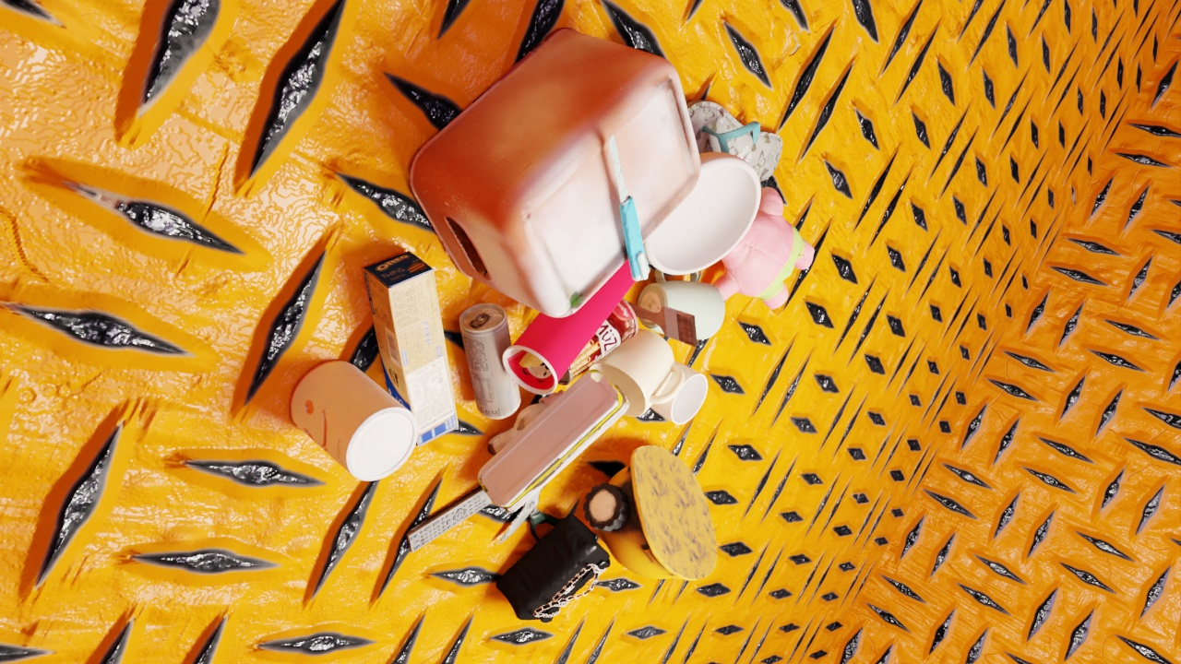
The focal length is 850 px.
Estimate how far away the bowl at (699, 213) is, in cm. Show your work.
Opposite edges: (743, 161), (667, 274)
True size ≈ 17.9 cm
Apparent size = √((743 − 667)² + (274 − 161)²) = 136 px
Distance from the camera = focal length × true size / apparent size = 850 × 17.9 / 136 = 111.9 cm
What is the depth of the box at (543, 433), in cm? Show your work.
Opposite edges: (488, 496), (612, 385)
True size ≈ 20.7 cm
Apparent size = √((612 − 488)² + (496 − 385)²) = 166 px
Distance from the camera = focal length × true size / apparent size = 850 × 20.7 / 166 = 106.0 cm
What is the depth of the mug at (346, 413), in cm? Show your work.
Opposite edges: (303, 377), (404, 463)
True size ≈ 13.1 cm
Apparent size = √((404 − 303)² + (463 − 377)²) = 133 px
Distance from the camera = focal length × true size / apparent size = 850 × 13.1 / 133 = 83.7 cm
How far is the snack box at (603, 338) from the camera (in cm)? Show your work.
Opposite edges: (630, 304), (560, 386)
True size ≈ 13.6 cm
Apparent size = √((630 − 560)² + (386 − 304)²) = 108 px
Distance from the camera = focal length × true size / apparent size = 850 × 13.6 / 108 = 107.0 cm
